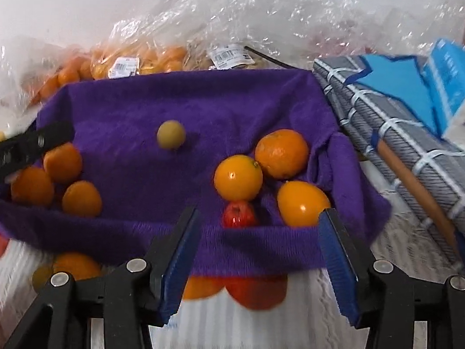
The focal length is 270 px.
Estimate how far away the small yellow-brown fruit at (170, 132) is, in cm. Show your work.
Actual span ≈ 2.6 cm
Edges: (168, 120), (173, 149)
Span in pixels = √((173 - 168)² + (149 - 120)²) = 29 px
Depth = focal length · actual span / span in pixels = 270 · 2.6 / 29 = 24.2 cm
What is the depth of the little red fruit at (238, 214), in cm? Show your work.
Actual span ≈ 2.1 cm
Edges: (222, 214), (254, 214)
Span in pixels = 254 - 222 = 32 px
Depth = focal length · actual span / span in pixels = 270 · 2.1 / 32 = 17.7 cm
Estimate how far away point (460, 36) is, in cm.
41.4
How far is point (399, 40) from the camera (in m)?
0.375
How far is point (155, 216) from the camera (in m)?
0.185
